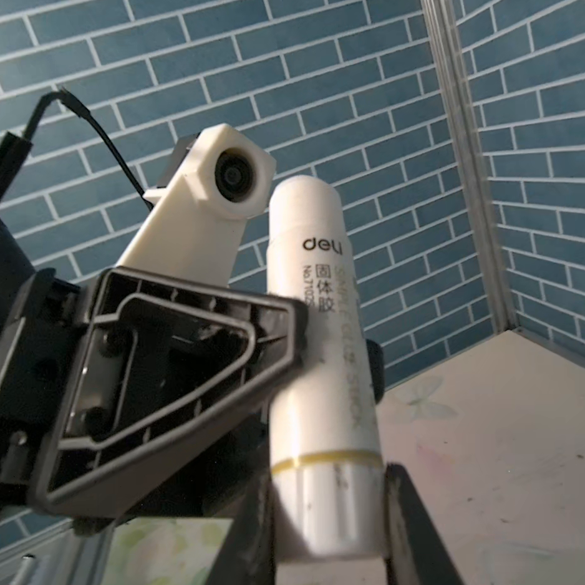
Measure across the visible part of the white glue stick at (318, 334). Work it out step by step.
Physical span ≈ 9.0 cm
Edge pixels: (309, 176), (332, 559)
Span in the image = √((332 - 309)² + (559 - 176)²) = 384 px
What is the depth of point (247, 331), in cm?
10.5
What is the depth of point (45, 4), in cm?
55.7
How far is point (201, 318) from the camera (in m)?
0.116
